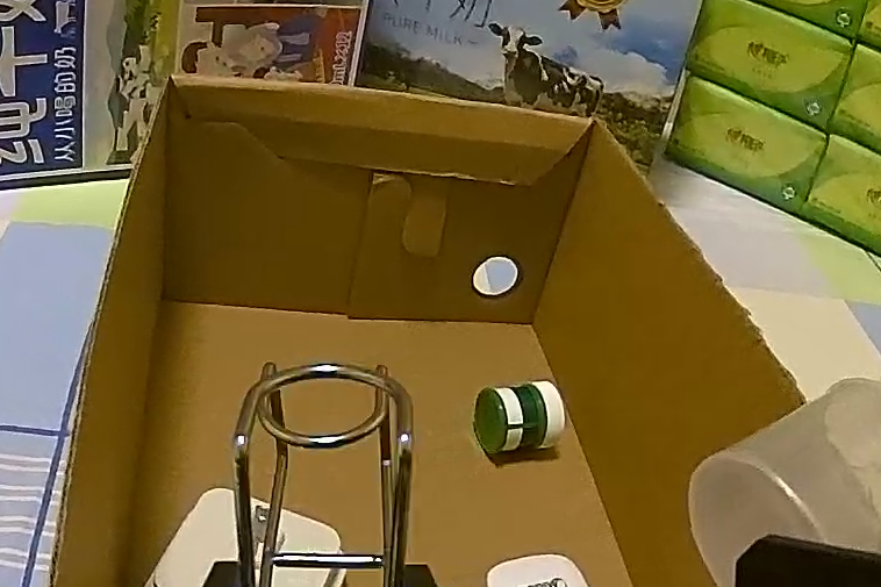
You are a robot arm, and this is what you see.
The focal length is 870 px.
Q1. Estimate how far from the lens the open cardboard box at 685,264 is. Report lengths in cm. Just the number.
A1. 31.7

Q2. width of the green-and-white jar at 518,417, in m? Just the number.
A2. 0.043

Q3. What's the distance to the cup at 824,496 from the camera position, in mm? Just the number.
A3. 156

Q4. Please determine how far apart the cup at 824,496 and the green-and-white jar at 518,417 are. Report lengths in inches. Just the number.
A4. 8.9

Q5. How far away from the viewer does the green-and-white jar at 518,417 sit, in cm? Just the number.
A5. 38.0

